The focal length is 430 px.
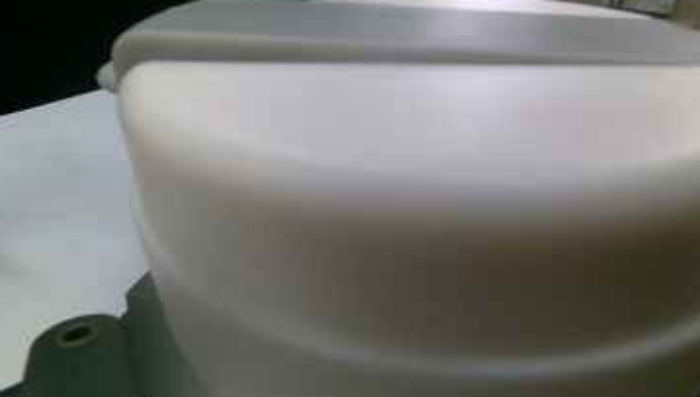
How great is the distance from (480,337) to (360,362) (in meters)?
0.016

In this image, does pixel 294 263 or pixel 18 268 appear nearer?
pixel 294 263

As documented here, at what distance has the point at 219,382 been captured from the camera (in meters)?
0.070

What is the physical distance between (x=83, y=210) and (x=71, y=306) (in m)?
0.086

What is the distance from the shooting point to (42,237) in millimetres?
250

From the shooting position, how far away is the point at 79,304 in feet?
0.676

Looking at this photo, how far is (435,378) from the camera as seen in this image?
0.183 ft

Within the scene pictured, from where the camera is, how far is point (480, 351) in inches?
2.17

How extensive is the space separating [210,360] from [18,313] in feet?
0.617

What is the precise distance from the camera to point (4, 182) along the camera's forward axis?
11.91 inches

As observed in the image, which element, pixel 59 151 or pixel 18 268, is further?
pixel 59 151

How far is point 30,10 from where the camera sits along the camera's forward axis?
0.652m

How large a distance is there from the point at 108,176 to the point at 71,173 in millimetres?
29

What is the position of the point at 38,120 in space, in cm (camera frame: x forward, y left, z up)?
(39.1, 27.7, 6.9)

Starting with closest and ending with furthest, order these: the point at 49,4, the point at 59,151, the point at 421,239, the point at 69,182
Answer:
the point at 421,239 → the point at 69,182 → the point at 59,151 → the point at 49,4

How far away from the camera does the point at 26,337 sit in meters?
0.191

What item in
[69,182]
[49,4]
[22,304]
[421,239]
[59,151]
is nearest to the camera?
[421,239]

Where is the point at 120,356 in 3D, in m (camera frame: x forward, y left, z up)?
(0.060, 0.032, -0.022)

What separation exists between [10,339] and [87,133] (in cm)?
22.0

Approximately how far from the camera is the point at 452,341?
5.5 centimetres

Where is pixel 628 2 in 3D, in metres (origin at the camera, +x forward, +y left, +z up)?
(1.092, -0.739, 0.519)

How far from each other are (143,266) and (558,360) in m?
0.218

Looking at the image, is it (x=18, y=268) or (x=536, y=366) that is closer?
(x=536, y=366)
